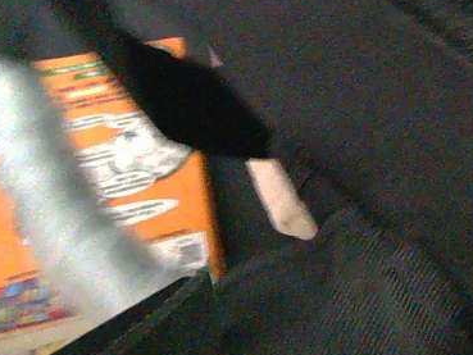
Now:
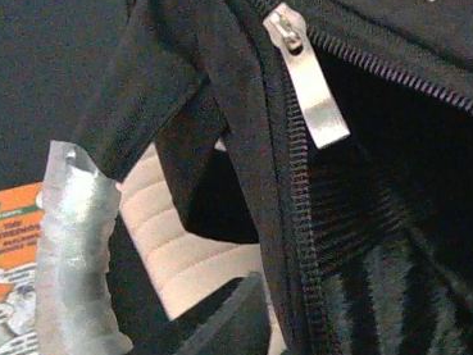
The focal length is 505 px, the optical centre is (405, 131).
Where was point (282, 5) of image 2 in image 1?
moved
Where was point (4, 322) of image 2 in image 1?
[111, 160]
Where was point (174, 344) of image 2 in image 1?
on the gripper
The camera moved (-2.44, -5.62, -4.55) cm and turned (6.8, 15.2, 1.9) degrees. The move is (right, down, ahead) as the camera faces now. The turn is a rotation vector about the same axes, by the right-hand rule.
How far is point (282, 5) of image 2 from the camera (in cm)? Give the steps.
In image 1: it moved, so can't triangulate
Depth by eye: about 10.4 cm
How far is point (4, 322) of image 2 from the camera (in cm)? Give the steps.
In image 1: (111, 160)
Lens distortion: too large to triangulate
Depth by eye: about 31.2 cm
